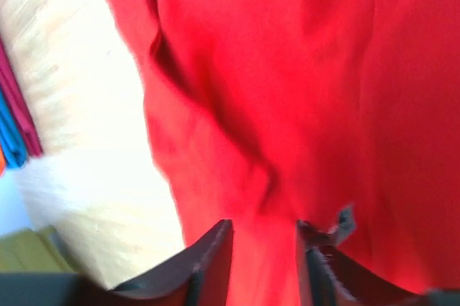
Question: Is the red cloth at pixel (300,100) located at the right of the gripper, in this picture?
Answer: Yes.

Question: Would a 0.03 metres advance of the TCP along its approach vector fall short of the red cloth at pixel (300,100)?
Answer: Yes.

